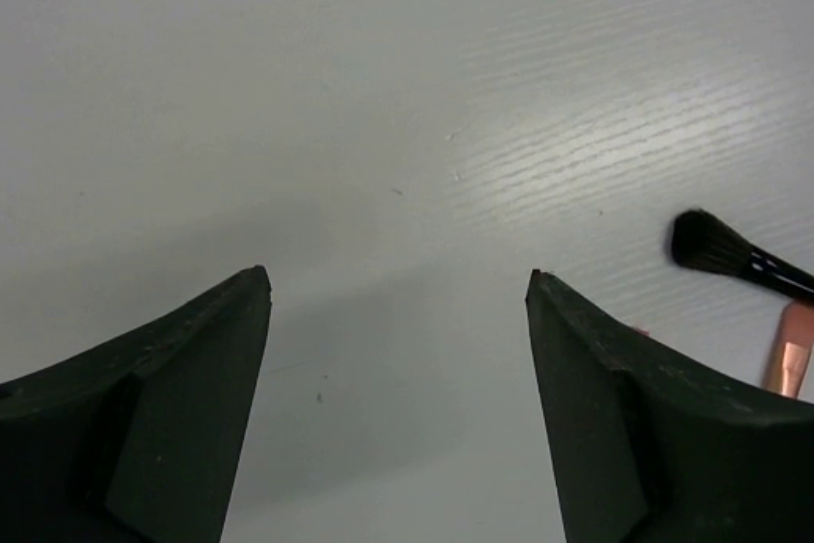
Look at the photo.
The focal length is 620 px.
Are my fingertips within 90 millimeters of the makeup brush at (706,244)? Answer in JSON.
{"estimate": false}
